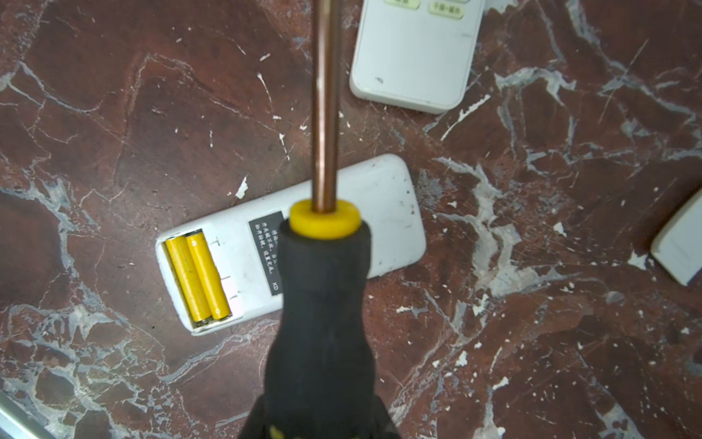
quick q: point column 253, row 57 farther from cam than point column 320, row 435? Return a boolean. True
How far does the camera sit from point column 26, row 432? 16.3 cm.
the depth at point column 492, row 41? 17.4 cm.
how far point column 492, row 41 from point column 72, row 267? 25.0 cm.
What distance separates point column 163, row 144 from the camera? 15.8 cm.
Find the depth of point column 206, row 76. 15.7 cm.
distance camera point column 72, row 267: 15.8 cm.
